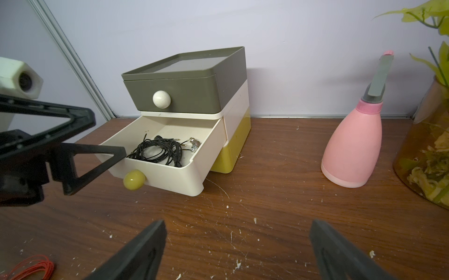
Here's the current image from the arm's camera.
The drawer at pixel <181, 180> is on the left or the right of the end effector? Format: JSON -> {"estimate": "left"}
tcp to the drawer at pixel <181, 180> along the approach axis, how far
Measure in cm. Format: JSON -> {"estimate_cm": 11.7}
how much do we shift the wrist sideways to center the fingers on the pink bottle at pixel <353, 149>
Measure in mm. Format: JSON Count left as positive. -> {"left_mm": -200}
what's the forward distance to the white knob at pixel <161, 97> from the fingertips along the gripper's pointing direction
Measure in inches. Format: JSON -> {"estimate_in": 8.4}
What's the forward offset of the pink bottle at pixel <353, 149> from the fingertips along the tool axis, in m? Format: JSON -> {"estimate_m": 0.169}
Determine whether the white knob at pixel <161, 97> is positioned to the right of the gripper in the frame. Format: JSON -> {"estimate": false}
